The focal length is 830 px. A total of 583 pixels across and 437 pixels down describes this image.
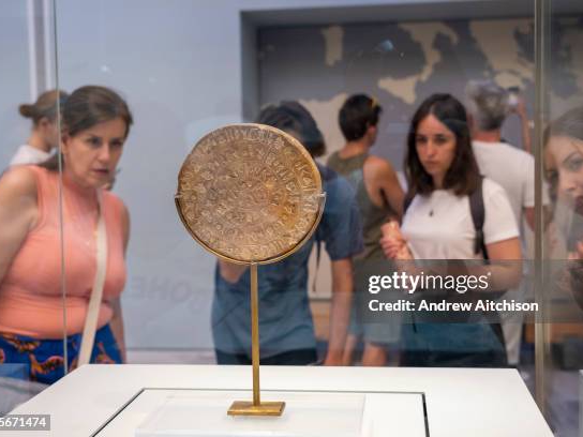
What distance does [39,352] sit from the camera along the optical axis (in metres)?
2.88

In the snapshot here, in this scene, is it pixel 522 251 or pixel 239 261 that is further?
pixel 522 251

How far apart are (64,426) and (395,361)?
1.24 metres

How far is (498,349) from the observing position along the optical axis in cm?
284

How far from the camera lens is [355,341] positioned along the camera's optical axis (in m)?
2.89

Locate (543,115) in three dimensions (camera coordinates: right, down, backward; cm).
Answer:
(82, -34, -271)

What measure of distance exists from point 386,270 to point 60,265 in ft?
3.72

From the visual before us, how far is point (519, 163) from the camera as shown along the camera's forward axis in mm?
2732

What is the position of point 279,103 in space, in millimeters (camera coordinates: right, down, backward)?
(-42, -394, -2844)

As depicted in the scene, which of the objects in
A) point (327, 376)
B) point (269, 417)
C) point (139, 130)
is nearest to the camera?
point (269, 417)

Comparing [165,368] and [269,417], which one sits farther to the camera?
[165,368]

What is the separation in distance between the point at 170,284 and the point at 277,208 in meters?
1.05

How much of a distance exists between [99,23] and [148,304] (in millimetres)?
1019

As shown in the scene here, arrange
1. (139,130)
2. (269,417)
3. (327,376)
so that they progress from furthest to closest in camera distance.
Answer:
(139,130), (327,376), (269,417)

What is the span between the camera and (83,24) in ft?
9.68

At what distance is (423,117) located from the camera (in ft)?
9.10

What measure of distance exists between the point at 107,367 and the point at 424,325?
3.44 feet

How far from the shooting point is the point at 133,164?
2929 mm

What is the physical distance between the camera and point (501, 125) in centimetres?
274

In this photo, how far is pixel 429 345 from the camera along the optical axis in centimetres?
284

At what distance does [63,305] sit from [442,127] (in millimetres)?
1438

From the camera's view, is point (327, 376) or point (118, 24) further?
point (118, 24)

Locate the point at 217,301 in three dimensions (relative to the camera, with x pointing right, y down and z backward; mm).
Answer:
(-265, 295, -2959)
